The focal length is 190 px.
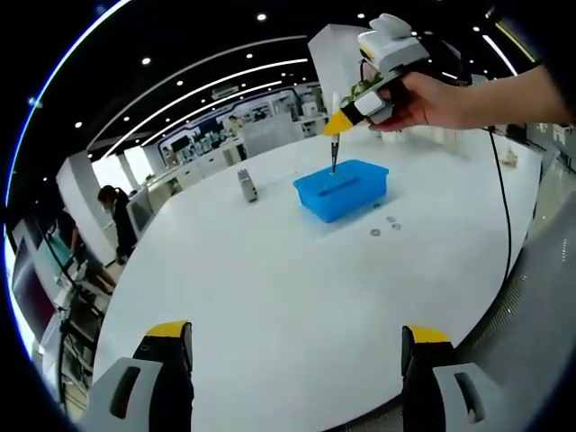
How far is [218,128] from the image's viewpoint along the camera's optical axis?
467.0 cm

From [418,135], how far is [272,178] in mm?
746

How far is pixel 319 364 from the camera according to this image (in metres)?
0.158

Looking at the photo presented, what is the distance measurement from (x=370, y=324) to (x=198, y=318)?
237 millimetres

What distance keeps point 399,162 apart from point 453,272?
15.95 inches

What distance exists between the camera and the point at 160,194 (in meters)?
2.809

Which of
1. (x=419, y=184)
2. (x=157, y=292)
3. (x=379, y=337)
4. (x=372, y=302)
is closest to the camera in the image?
(x=379, y=337)

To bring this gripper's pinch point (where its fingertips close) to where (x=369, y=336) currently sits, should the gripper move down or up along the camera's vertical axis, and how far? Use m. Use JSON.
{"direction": "down", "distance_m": 0.047}

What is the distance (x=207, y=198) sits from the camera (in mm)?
660

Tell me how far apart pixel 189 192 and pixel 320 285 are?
928mm

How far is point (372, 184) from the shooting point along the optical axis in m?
0.333

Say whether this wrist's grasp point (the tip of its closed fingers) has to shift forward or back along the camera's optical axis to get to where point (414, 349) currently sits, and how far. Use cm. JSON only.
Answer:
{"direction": "back", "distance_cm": 5.2}

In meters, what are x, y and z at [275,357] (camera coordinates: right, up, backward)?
(-0.026, -0.134, -0.174)

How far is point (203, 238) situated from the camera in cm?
41.9

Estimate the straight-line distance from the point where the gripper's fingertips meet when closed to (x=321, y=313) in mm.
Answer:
99

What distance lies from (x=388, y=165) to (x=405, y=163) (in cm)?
5.7

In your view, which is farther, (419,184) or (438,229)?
(419,184)

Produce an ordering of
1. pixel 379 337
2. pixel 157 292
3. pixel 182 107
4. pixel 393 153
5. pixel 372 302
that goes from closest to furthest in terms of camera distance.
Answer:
pixel 379 337 < pixel 372 302 < pixel 157 292 < pixel 393 153 < pixel 182 107

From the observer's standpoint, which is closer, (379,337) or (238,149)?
(379,337)

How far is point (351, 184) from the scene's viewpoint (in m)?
0.427

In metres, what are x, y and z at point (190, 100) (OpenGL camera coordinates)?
(-3.136, 3.849, -3.779)

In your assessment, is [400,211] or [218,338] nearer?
[218,338]

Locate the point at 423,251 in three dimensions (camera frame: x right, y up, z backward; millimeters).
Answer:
(175, -25, -228)

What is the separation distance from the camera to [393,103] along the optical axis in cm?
16.6

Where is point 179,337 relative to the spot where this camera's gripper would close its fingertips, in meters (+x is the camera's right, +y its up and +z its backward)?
(-0.064, 0.006, 0.044)

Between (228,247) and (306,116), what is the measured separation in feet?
11.176

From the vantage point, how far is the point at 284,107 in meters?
2.932
